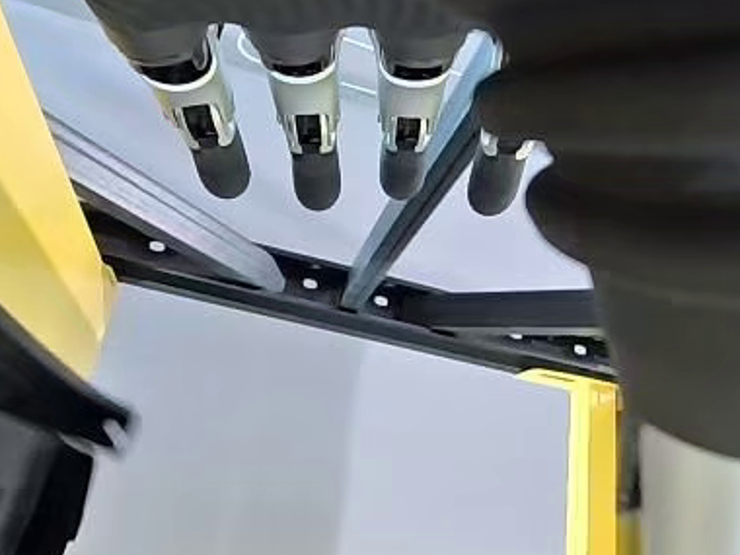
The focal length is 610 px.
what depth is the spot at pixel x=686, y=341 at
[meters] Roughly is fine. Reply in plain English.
Seen from the camera, the spot at pixel x=686, y=341 lies at a depth of 0.06 m.
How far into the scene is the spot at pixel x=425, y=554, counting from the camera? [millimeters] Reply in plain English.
Along the camera's viewing axis, the spot at pixel x=425, y=554 is 641 mm out.
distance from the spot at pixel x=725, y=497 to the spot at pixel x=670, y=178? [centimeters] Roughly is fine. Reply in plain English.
distance from the spot at pixel x=725, y=497 to the spot at pixel x=670, y=178 is roughly 4 cm
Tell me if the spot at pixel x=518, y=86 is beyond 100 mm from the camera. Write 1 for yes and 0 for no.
0
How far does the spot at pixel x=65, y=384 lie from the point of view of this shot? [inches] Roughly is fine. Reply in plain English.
The camera is separated from the spot at pixel x=65, y=384 by 10 in.
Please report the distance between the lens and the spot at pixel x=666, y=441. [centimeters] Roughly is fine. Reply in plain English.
The camera sees the spot at pixel x=666, y=441 at a depth of 7 cm.
